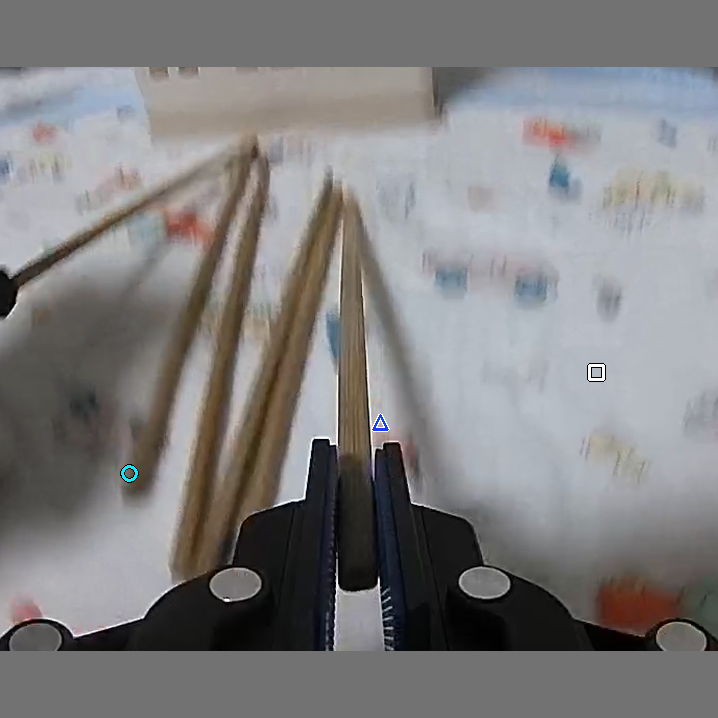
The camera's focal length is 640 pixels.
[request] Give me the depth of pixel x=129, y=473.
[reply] 8.0 inches
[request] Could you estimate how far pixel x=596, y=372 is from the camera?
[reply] 8.4 inches
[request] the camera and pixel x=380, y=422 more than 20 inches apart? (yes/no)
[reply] no
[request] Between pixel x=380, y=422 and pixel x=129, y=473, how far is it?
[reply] 3.4 inches
